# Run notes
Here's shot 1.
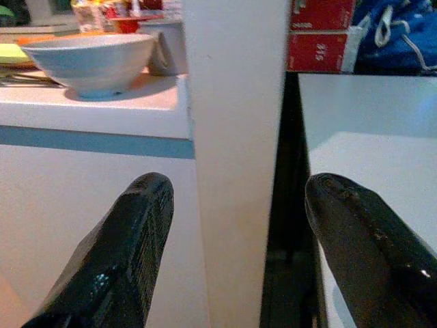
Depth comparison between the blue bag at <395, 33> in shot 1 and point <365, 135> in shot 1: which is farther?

The blue bag at <395, 33> in shot 1

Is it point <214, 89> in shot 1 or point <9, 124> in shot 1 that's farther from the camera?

Point <9, 124> in shot 1

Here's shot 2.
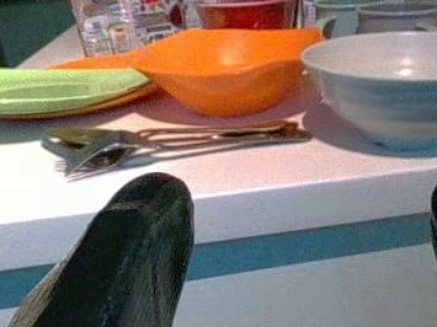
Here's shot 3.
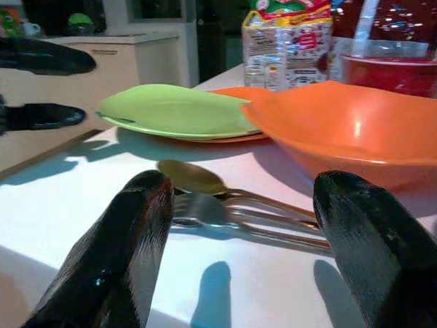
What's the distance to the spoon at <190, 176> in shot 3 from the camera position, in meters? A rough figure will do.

0.24 metres

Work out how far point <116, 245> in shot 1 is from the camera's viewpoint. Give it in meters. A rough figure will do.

0.06 metres

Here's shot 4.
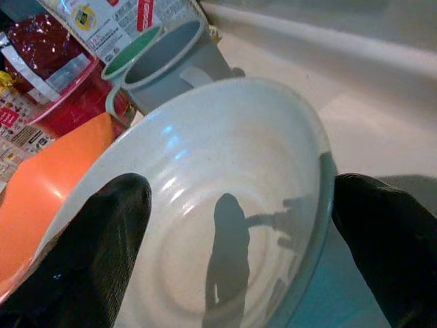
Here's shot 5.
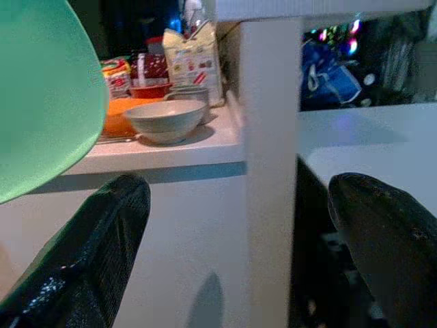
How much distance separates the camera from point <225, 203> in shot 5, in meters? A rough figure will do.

0.58 metres

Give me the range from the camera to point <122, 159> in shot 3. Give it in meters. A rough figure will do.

0.29 metres

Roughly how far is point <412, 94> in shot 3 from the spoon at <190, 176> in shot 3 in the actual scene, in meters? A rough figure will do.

0.27 metres

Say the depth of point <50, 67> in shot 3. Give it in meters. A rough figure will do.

0.24 metres

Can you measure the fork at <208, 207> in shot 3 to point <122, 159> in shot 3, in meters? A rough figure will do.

0.14 metres

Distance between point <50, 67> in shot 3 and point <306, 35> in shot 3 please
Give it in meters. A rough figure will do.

0.38 metres

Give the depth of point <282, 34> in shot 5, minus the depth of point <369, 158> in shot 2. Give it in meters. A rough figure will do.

0.10 metres

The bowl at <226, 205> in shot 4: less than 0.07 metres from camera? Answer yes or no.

No

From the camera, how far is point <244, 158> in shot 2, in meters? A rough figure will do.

0.37 metres

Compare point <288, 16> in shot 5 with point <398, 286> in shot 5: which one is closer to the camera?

Point <398, 286> in shot 5

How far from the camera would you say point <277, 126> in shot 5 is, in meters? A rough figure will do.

0.50 metres

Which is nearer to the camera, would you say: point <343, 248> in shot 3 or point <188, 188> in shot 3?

Point <343, 248> in shot 3

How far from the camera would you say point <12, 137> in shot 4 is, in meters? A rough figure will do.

0.45 metres

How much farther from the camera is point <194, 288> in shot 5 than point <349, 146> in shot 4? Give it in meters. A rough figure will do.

0.52 metres

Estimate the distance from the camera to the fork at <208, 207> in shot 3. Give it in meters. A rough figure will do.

0.19 metres

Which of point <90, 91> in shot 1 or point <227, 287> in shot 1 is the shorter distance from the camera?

Point <90, 91> in shot 1

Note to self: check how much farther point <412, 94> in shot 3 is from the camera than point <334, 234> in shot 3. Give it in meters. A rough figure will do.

0.23 metres

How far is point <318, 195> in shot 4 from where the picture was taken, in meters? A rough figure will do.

0.08 metres

